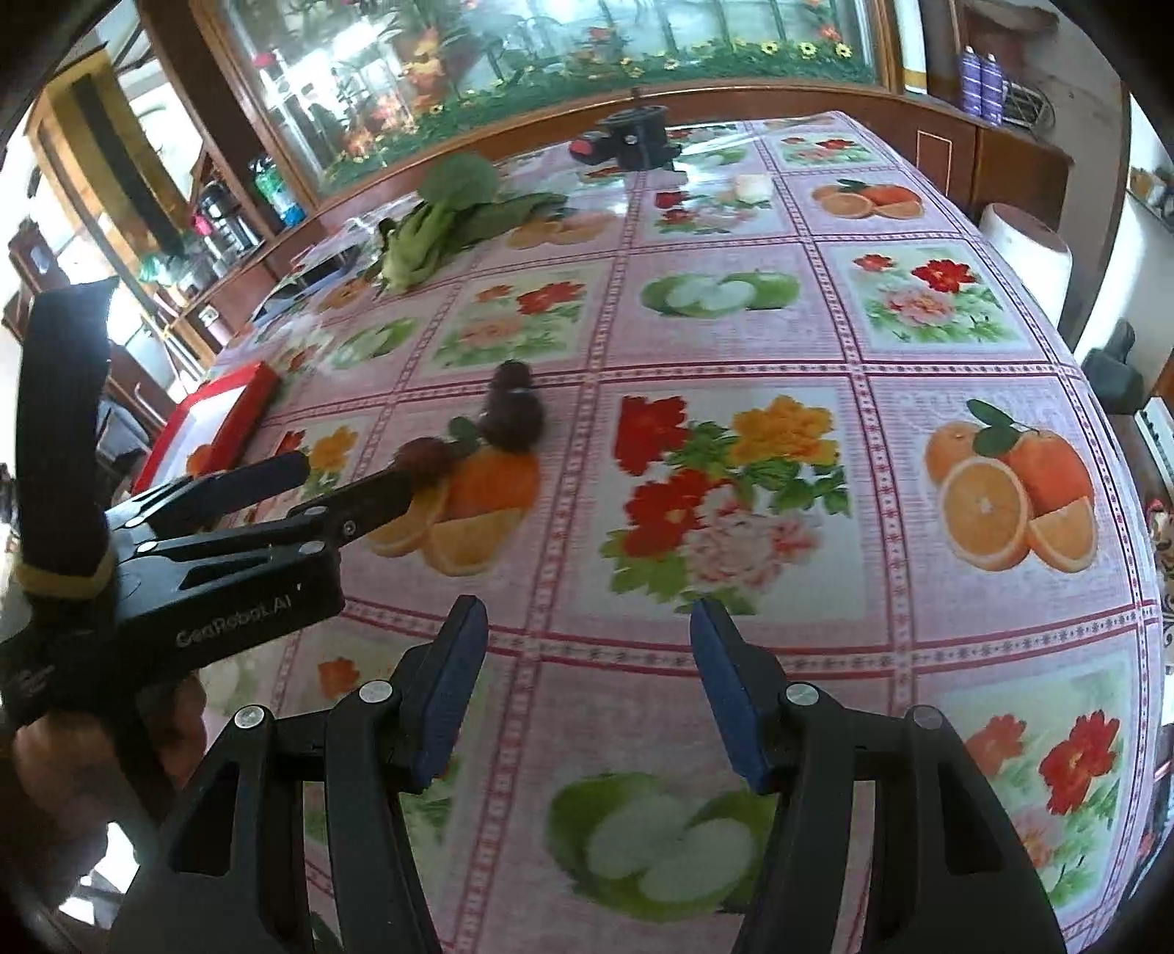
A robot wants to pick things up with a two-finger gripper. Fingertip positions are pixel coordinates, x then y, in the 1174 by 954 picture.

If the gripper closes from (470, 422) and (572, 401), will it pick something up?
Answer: Yes

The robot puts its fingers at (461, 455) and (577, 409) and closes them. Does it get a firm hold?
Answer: Yes

